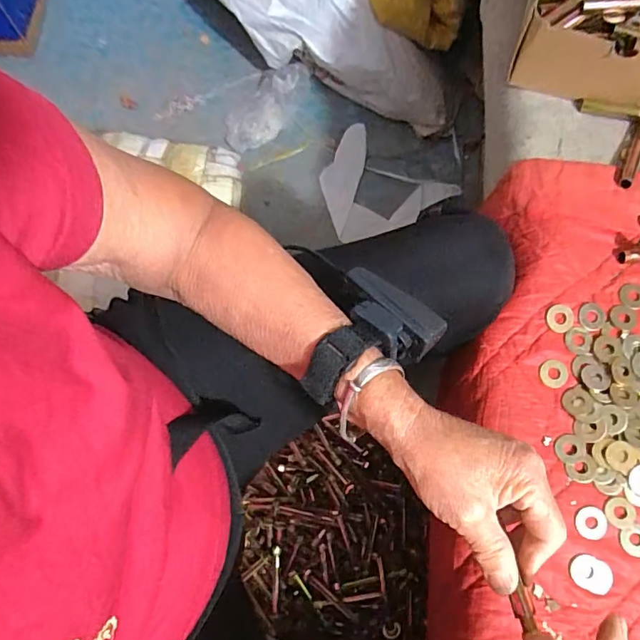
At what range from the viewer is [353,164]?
0.987m

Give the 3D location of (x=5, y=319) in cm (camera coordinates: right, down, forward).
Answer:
(-13.0, 0.4, 22.5)

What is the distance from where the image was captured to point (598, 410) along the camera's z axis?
366mm

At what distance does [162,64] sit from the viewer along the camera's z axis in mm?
1171

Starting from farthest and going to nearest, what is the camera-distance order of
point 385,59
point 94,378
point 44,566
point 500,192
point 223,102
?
point 223,102, point 385,59, point 500,192, point 94,378, point 44,566

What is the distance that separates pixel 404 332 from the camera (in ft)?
0.996

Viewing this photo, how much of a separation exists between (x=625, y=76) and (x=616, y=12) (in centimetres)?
5.3

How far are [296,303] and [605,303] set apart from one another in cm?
28.9

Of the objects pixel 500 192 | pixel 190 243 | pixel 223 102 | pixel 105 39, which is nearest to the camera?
pixel 190 243

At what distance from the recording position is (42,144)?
0.240 m

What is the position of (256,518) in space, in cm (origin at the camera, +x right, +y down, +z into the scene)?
(-9.7, 32.0, 73.9)

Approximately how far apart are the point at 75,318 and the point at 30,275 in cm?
3.2

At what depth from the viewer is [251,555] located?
2.281 ft

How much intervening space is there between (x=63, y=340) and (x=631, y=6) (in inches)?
21.67

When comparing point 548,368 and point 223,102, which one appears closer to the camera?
point 548,368

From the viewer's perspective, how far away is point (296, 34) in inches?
37.80

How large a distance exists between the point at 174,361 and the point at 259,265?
162 millimetres

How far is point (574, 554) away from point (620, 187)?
0.345 meters

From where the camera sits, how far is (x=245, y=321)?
1.055 ft

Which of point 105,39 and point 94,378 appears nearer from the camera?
point 94,378

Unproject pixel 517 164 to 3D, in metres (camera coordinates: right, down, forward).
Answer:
(0.201, -0.149, 0.489)

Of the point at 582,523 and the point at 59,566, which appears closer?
the point at 59,566

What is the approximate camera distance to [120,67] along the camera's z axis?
1195 millimetres
